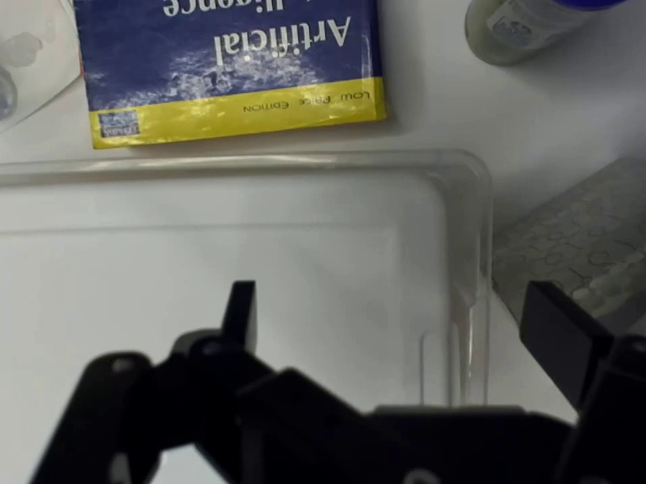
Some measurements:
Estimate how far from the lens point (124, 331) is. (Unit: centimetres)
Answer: 23.4 cm
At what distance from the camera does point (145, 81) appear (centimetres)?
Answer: 29.4 cm
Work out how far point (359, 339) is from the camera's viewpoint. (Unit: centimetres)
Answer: 22.0 cm
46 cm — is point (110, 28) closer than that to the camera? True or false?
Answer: true
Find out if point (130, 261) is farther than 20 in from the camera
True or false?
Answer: false
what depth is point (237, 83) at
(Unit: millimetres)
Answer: 288 mm
